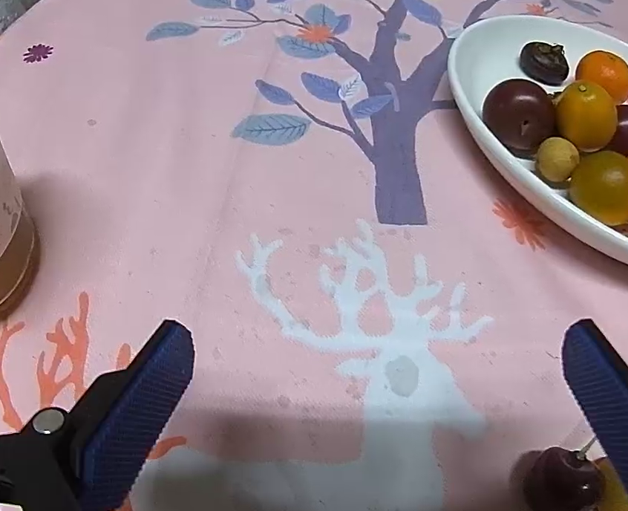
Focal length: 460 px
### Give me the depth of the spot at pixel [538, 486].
Roughly 13.0 cm.

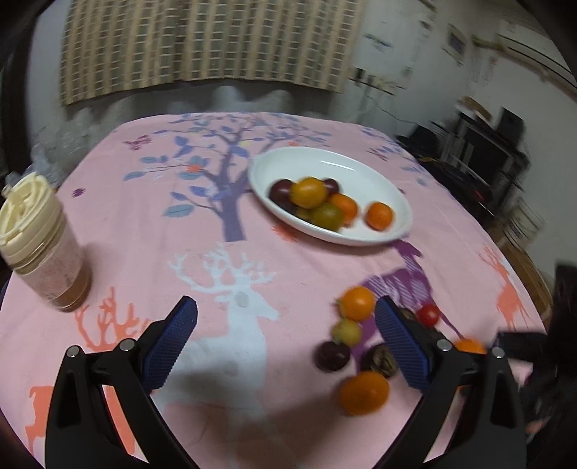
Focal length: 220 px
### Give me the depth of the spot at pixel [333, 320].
Roughly 19.9 cm.

